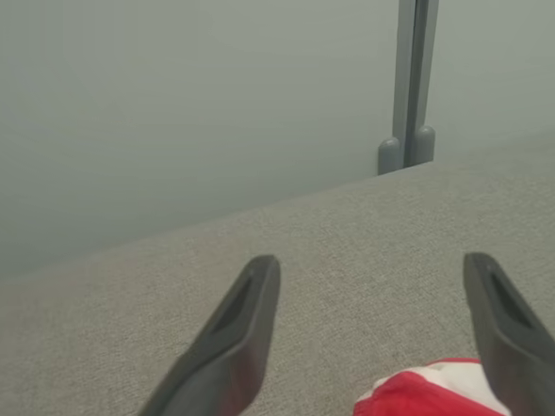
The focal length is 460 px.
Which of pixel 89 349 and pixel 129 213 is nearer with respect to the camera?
pixel 89 349

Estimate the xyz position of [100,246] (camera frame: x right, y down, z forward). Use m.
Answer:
(-0.229, 0.052, 0.674)

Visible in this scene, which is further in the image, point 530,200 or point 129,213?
point 129,213

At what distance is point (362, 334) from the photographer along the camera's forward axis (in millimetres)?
267

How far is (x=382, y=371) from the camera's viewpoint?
0.244 metres

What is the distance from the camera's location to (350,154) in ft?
2.408

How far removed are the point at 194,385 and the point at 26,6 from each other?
547 millimetres

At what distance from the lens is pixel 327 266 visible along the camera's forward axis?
12.71 inches

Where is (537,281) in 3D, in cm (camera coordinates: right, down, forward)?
(17.3, 4.9, 28.2)

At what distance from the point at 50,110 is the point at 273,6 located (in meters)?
0.278

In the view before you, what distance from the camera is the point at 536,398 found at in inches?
2.44

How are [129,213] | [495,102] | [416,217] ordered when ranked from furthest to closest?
[495,102] → [129,213] → [416,217]

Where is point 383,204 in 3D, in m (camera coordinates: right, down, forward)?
(0.089, -0.003, 0.389)

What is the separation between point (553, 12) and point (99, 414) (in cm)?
82.2

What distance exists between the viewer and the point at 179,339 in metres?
0.287

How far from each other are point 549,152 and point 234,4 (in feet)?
1.291

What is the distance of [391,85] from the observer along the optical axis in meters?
0.692

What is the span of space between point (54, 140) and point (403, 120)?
0.477m

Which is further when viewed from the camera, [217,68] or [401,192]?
[217,68]

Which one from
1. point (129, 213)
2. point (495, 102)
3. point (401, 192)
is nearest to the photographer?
point (401, 192)

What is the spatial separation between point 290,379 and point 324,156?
504mm

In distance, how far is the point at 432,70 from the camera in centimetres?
70.1

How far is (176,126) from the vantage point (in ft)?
2.048
